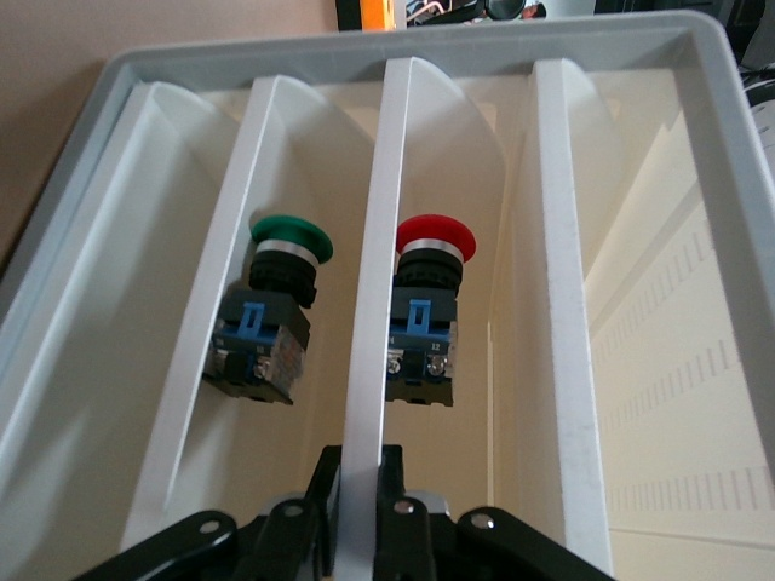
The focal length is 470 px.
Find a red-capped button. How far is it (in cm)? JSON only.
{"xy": [437, 226], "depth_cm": 21.4}
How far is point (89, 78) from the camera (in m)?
0.23
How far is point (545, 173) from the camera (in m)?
0.18
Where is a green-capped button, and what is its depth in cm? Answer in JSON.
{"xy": [288, 229], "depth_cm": 20.4}
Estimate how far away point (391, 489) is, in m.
0.13
